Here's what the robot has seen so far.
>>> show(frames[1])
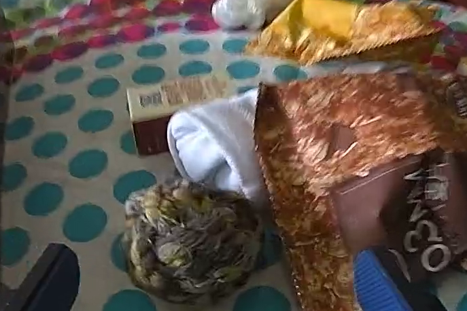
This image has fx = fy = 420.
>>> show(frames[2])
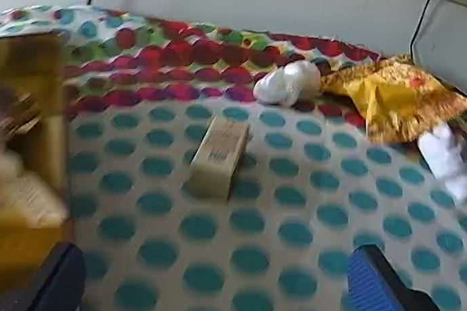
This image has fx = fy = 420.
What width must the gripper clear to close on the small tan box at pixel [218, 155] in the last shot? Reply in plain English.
My estimate is 31 millimetres.
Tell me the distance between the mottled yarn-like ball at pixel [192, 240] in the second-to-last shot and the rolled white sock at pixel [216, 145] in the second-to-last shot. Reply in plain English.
Roughly 56 millimetres.
